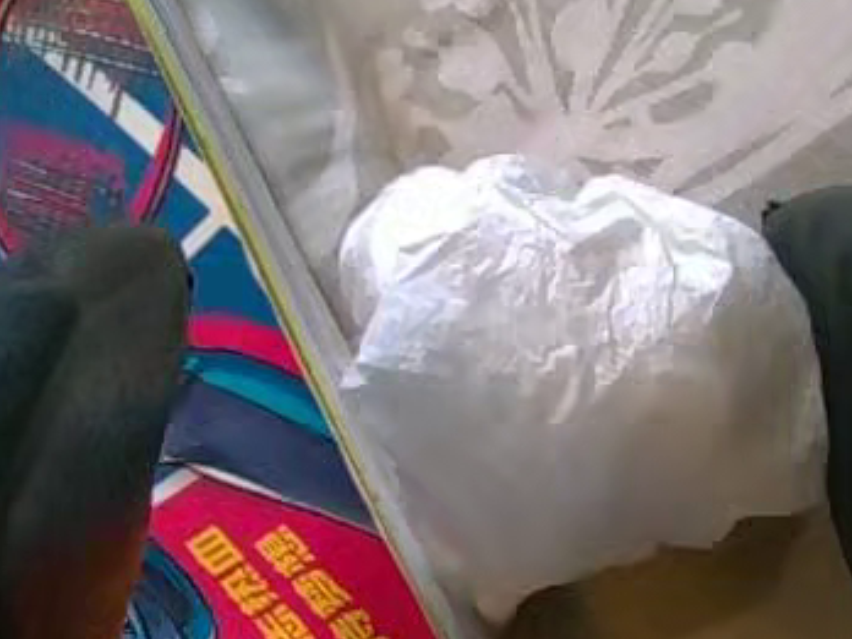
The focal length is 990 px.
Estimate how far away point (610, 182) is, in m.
0.088
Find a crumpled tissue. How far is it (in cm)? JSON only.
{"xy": [576, 370], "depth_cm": 8.5}
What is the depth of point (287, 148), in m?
0.128
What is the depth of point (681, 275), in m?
0.082
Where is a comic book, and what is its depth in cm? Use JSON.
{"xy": [268, 459], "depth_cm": 11.7}
